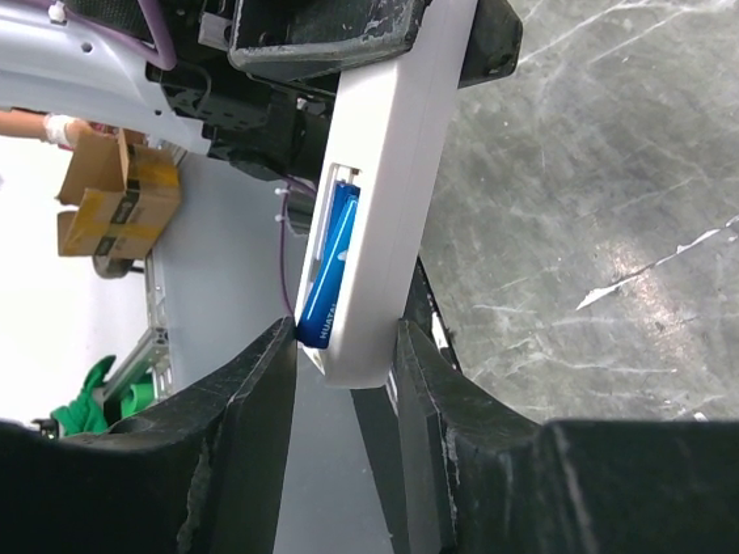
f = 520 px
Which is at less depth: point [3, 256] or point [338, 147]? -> point [338, 147]
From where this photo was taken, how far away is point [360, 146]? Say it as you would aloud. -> fourteen centimetres
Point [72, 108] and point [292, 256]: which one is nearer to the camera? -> point [72, 108]
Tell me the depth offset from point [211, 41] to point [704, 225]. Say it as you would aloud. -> eleven centimetres
